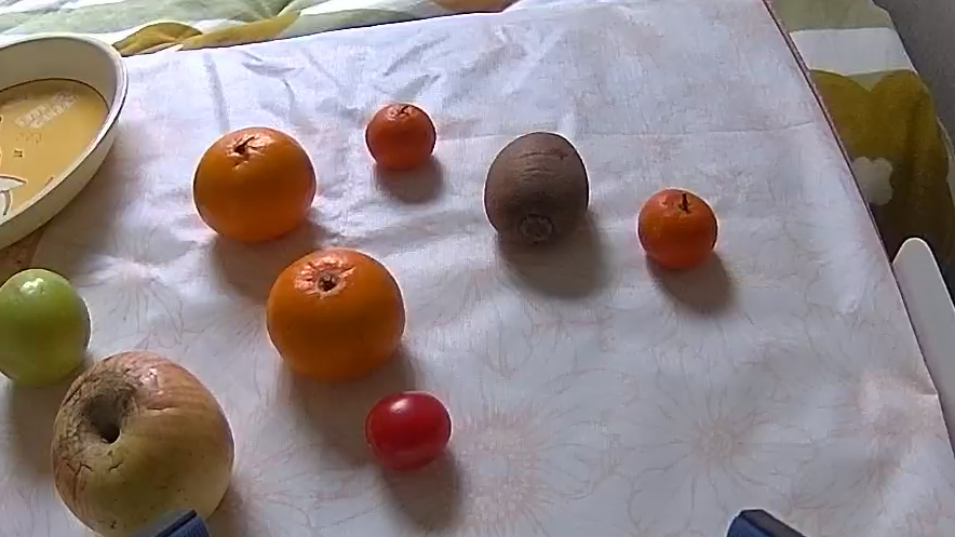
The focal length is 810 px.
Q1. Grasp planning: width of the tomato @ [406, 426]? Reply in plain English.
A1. Side to side, the width of the tomato @ [406, 426] is about 3.3 cm.

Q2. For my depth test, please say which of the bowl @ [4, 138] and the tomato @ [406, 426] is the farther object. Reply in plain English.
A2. As for the bowl @ [4, 138] and the tomato @ [406, 426], the farther away is the bowl.

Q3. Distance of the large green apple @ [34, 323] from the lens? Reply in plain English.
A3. Measured from the camera, the large green apple @ [34, 323] is 32.2 cm away.

